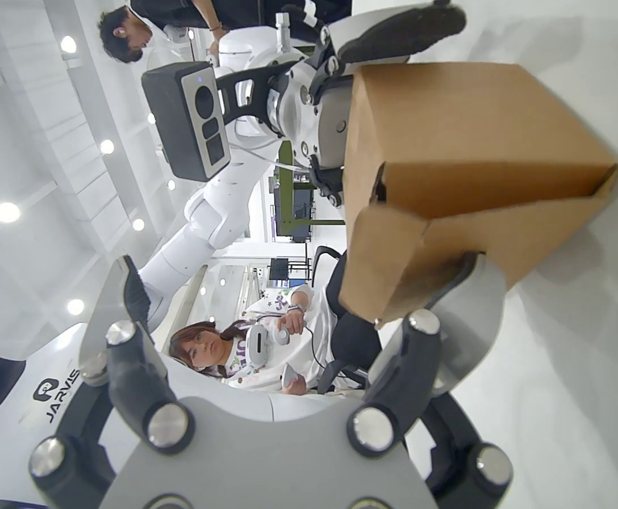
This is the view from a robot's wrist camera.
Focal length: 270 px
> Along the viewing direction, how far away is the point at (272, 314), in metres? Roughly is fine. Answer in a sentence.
Relative to the camera, the point at (272, 314) sits at a depth of 1.08 metres.
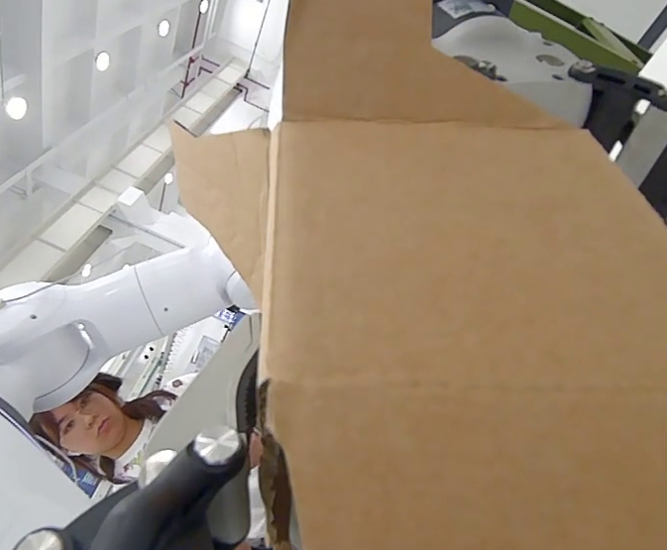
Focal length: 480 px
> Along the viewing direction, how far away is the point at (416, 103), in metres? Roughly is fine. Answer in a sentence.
Relative to the camera, the point at (416, 103) sits at a depth of 0.12 metres.
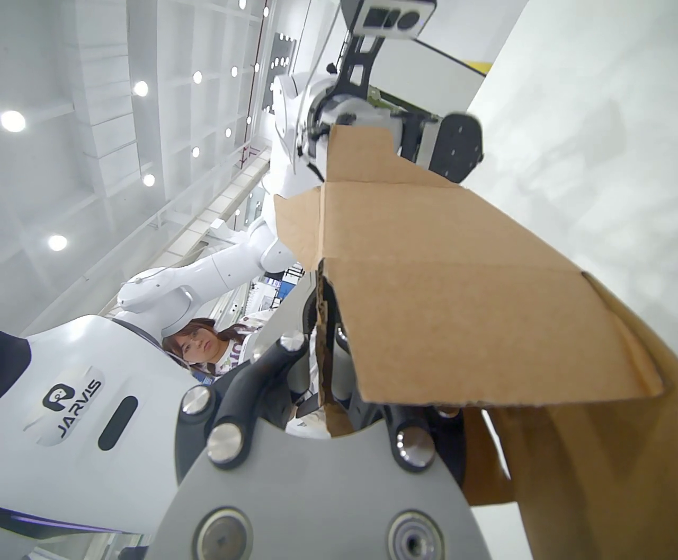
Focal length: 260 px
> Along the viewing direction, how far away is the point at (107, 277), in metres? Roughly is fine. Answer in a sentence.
Relative to the camera, the point at (107, 277) sits at a depth of 4.12 metres.
